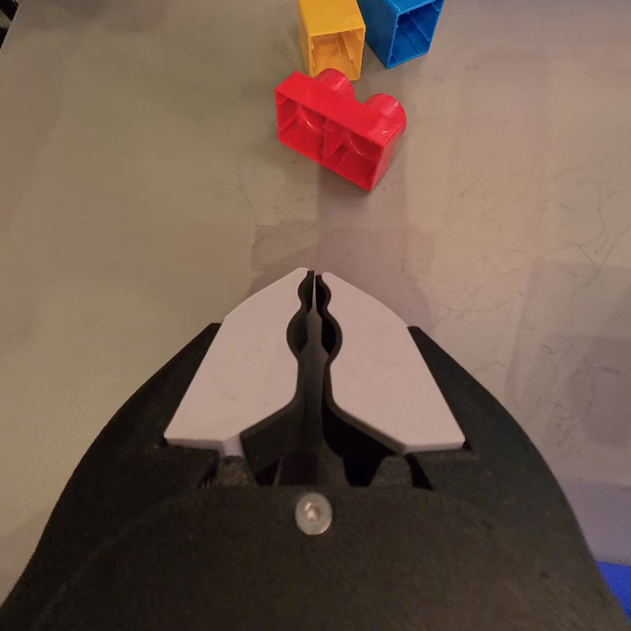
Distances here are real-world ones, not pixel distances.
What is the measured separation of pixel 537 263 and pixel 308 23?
176mm

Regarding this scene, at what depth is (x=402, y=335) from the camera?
0.307ft

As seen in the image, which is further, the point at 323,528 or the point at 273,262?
the point at 273,262

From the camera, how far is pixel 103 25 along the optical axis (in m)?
0.202

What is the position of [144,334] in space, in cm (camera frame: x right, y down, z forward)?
(-8.5, 0.8, 15.7)

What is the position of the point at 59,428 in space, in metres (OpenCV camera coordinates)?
(-0.118, 0.050, 0.149)

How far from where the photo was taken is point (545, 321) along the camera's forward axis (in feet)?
0.504

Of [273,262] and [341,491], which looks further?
[273,262]

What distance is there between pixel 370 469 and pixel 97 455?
2.22 inches

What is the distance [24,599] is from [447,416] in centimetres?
7.6

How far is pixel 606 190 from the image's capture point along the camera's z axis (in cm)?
16.7

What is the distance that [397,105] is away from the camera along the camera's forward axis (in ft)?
0.494

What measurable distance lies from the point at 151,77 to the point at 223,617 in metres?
0.262

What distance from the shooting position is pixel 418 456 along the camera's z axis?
2.56 inches

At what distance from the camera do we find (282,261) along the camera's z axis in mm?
164

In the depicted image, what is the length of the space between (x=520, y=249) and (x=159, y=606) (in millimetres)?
187

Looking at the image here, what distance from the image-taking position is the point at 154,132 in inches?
7.19

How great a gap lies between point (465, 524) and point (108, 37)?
315 mm

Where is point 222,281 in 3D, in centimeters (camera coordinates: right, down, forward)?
(-4.8, -1.9, 16.2)

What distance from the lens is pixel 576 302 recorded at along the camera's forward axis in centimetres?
15.5
